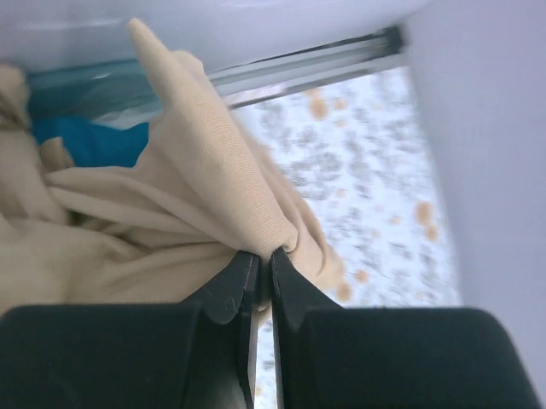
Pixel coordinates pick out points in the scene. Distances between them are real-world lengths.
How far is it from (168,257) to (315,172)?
0.34 metres

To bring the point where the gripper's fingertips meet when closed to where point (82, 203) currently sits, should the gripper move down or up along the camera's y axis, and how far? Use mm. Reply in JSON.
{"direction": "up", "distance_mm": 21}

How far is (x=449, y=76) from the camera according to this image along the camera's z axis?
0.49 metres

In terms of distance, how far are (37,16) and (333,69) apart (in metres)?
0.39

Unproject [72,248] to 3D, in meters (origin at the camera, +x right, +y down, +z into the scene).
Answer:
(-0.111, 0.023, 0.191)

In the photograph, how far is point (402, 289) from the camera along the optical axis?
21.62 inches

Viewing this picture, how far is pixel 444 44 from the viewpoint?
475 mm

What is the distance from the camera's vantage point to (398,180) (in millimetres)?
547

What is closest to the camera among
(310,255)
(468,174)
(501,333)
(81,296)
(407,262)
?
(501,333)

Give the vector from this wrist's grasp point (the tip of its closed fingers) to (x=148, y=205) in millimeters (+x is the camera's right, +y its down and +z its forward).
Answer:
(-60, -19, 23)

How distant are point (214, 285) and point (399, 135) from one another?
53.4cm

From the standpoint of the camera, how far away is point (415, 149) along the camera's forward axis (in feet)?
1.86

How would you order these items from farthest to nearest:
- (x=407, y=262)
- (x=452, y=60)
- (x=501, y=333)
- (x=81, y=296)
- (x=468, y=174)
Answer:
(x=407, y=262) > (x=468, y=174) > (x=452, y=60) > (x=81, y=296) > (x=501, y=333)

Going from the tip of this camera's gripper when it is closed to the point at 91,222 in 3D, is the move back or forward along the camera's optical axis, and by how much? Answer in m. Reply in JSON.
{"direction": "forward", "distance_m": 0.053}

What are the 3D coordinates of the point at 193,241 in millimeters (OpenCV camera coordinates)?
(-35, 16, 159)

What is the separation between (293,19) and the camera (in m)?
0.35

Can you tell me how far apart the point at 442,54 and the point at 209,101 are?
0.48 metres

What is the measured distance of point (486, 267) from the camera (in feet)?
1.81

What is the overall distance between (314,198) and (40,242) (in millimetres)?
342

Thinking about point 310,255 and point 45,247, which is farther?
point 45,247

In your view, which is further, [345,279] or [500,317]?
[345,279]

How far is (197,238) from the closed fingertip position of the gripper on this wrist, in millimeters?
32

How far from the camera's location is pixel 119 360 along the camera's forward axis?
30 millimetres

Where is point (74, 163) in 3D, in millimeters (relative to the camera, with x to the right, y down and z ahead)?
(-168, -39, 290)

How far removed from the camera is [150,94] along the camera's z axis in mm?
319
